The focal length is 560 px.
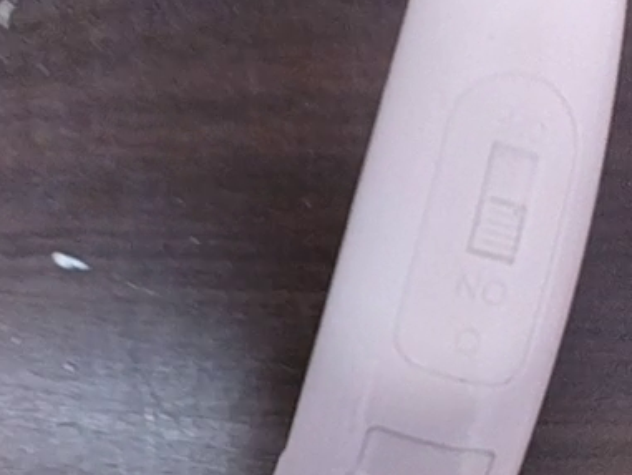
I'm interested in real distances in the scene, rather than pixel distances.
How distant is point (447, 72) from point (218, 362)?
0.285 ft

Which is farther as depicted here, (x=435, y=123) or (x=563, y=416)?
(x=563, y=416)

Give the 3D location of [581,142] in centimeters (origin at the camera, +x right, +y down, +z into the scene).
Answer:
(3.7, -1.4, 7.3)

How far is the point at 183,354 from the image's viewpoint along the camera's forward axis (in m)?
0.13

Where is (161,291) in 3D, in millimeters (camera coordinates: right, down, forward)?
(-36, 13, 129)

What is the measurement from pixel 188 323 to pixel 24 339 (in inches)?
1.81

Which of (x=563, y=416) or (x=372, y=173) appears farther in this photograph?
(x=563, y=416)

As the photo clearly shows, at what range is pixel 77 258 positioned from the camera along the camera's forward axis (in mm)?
129

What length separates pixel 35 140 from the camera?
0.419 ft

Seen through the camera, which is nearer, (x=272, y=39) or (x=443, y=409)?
(x=443, y=409)

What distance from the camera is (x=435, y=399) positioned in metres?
0.07

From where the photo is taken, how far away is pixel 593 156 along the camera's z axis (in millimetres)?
74

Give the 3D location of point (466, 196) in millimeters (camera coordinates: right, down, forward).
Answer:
(19, -5, 71)

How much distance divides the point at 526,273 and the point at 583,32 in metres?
0.04

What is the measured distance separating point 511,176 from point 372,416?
36 millimetres

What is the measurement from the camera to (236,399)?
13.0cm

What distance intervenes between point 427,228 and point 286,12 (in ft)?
0.25

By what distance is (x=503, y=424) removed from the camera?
7.1 centimetres

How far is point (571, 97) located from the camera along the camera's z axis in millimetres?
72

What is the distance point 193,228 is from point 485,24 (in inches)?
3.17

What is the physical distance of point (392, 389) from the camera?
0.233ft
